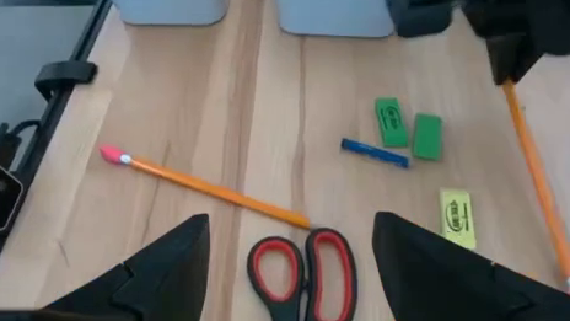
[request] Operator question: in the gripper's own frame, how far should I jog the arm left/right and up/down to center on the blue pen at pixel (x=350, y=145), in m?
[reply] 0.070 m to the right and 0.048 m down
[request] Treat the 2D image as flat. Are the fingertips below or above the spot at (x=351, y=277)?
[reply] Above
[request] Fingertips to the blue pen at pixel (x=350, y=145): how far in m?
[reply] About 0.231 m
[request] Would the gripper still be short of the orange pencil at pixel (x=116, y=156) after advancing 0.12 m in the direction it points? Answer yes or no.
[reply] Yes
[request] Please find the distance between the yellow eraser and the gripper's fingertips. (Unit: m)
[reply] About 0.236 m
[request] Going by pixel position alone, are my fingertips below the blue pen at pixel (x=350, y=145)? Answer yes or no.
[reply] Yes
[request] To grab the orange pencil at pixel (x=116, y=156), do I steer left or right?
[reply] Left
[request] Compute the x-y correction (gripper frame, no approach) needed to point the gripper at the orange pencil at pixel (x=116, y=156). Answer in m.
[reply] 0.127 m to the left and 0.060 m down
